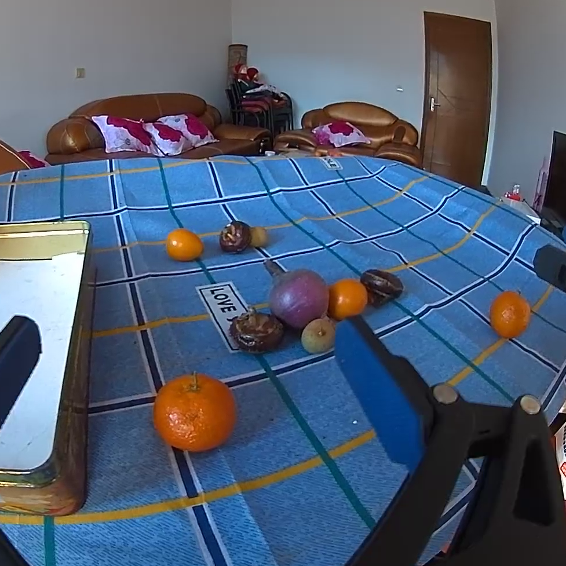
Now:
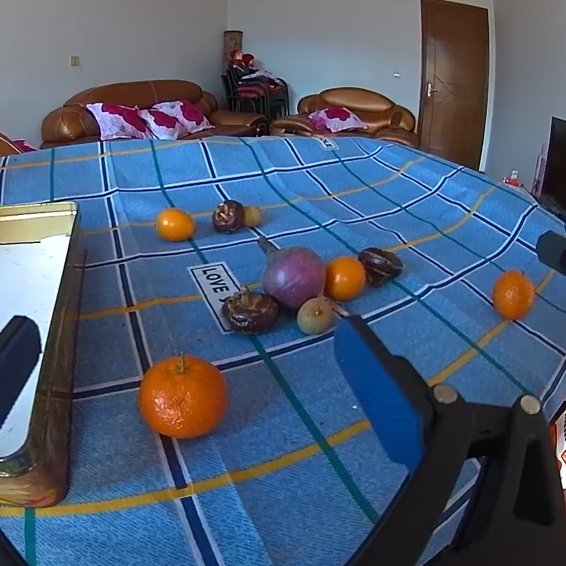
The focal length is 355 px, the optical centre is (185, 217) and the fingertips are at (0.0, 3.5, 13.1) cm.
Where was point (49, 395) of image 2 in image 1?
[70, 411]
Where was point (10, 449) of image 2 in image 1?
[35, 462]
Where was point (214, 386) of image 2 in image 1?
[223, 402]
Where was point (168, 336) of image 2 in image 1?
[178, 354]
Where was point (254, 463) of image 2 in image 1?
[260, 474]
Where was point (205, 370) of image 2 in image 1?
[215, 387]
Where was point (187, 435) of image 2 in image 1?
[198, 448]
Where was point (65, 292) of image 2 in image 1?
[81, 311]
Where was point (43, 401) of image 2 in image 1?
[65, 416]
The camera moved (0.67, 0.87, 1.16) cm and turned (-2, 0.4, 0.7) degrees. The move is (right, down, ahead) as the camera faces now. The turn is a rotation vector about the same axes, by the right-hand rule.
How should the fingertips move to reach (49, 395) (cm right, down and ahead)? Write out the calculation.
Match in image 1: (70, 411)
Lens distortion: too large to triangulate
Estimated depth ≈ 14.7 cm
Right of the camera ≈ -6.6 cm
Down from the camera ≈ 8.6 cm
Offset = (right, down, depth) - fingertips = (-6.6, 8.6, 14.7) - (0.0, 3.5, 13.1) = (-6.6, 5.1, 1.6) cm
Between the fingers? no
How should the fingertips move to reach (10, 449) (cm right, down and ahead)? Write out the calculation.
Match in image 1: (35, 462)
Lens distortion: too large to triangulate
Estimated depth ≈ 14.3 cm
Right of the camera ≈ -9.4 cm
Down from the camera ≈ 12.4 cm
Offset = (right, down, depth) - fingertips = (-9.4, 12.4, 14.3) - (0.0, 3.5, 13.1) = (-9.4, 8.9, 1.2) cm
Between the fingers? no
